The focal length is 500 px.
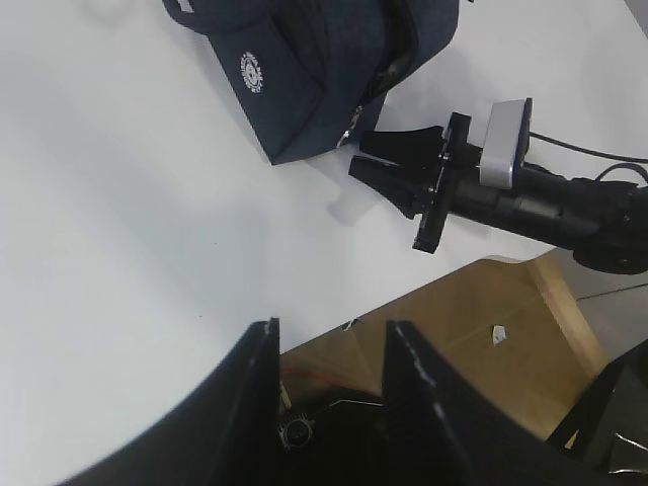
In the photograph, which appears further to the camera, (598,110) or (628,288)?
(628,288)

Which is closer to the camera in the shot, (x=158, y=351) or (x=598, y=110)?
(x=158, y=351)

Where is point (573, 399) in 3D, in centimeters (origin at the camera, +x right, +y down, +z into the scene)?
(71.6, 49.7, 144.4)

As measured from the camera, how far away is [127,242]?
1.420 ft

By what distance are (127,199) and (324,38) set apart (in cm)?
22.4

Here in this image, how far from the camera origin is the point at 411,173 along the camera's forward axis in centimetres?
40.0

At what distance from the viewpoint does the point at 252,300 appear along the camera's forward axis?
45.3cm

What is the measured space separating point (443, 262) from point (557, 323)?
1169mm

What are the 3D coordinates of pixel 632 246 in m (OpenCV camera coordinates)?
(0.203, 0.013, 0.331)

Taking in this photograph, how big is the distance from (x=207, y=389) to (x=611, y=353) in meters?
1.615

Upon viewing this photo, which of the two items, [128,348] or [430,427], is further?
[128,348]

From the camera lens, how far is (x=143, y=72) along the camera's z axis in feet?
1.567

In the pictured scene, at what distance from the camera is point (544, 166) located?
60.4cm

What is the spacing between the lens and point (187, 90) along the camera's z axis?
0.486 metres

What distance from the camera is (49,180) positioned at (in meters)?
0.427

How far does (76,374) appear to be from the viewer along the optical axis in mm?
395

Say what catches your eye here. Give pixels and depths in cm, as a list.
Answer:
- bag (303, 71): 38.2 cm

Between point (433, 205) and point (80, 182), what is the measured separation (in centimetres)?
30.0
